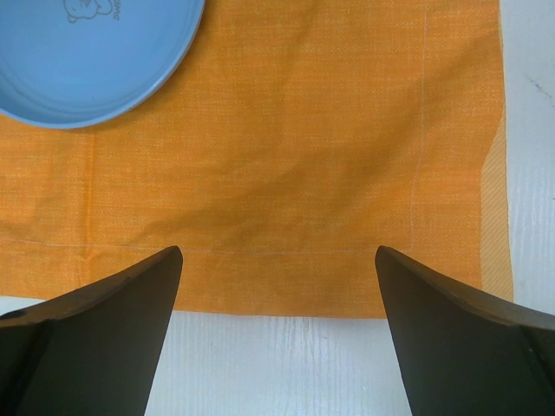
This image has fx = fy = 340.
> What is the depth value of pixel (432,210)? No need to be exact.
224 millimetres
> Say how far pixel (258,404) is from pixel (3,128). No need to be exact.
285 millimetres
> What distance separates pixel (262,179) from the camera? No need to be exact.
235 millimetres
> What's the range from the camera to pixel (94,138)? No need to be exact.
248 millimetres
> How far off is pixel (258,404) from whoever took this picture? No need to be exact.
245 millimetres
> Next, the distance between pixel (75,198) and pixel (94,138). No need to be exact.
47 millimetres
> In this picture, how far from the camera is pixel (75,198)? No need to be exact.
250 millimetres
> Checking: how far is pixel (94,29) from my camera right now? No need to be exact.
245 millimetres
